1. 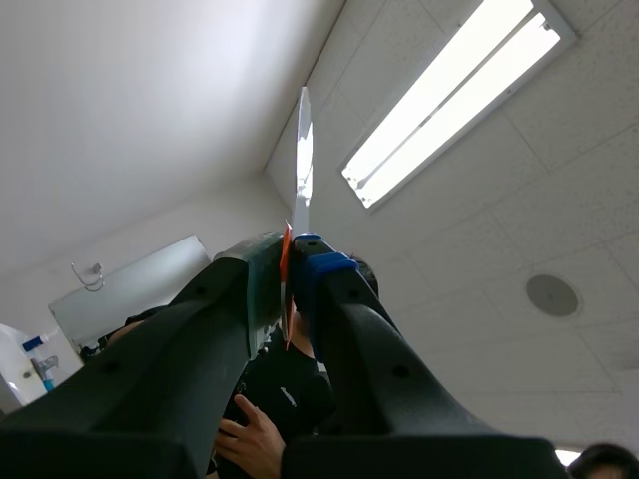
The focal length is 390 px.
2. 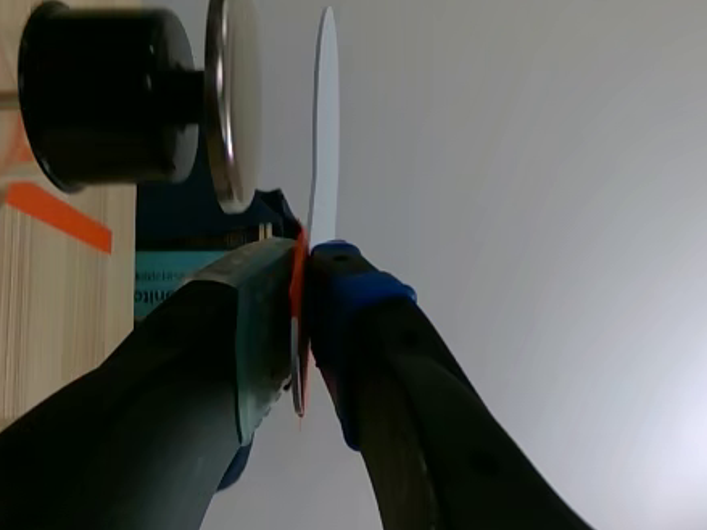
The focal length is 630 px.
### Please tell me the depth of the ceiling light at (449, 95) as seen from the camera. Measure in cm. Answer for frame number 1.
It's 134 cm away.

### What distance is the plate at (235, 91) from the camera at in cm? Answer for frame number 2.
It's about 12 cm away.

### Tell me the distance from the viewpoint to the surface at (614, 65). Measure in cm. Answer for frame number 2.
About 98 cm from the camera.

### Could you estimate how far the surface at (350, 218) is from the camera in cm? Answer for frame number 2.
Maybe 112 cm.

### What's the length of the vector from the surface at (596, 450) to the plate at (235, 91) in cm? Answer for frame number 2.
Close to 159 cm.

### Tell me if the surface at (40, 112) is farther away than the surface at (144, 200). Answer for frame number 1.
no

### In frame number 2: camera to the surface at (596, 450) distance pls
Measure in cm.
That's 151 cm.

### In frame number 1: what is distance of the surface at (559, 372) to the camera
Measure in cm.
Estimated at 160 cm.

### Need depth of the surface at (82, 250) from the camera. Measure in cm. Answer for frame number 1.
212 cm, roughly.

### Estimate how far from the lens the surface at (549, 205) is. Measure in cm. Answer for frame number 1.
It's roughly 129 cm from the lens.

